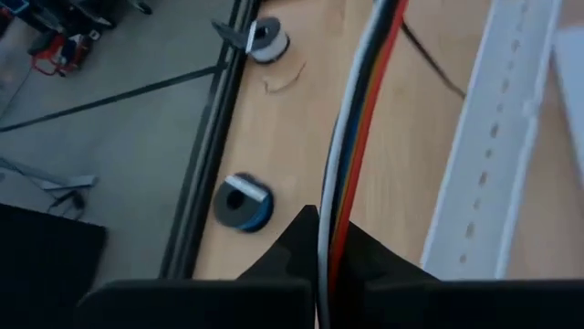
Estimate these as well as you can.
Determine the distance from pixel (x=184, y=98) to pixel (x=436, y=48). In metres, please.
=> 1.927 m or so.
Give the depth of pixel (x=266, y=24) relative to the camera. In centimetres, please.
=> 46.0 cm.
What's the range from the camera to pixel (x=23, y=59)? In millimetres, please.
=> Looks like 3743 mm.
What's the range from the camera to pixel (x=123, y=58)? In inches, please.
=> I'd say 104.9 in.
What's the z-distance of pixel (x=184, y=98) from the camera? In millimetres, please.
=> It's about 2012 mm away.
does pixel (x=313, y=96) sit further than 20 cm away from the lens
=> yes
